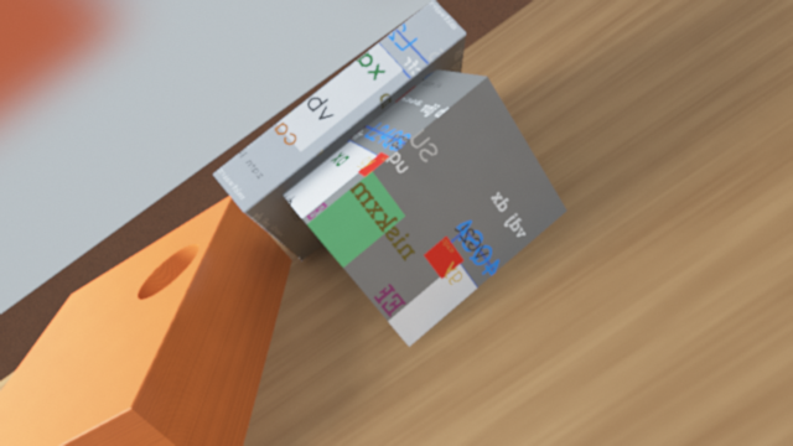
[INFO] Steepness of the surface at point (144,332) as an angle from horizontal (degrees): 0 degrees
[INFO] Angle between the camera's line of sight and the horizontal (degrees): 25 degrees
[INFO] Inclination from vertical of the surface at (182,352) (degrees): 0 degrees
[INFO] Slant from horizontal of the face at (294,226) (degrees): 36 degrees
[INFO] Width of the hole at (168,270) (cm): 4.0 cm
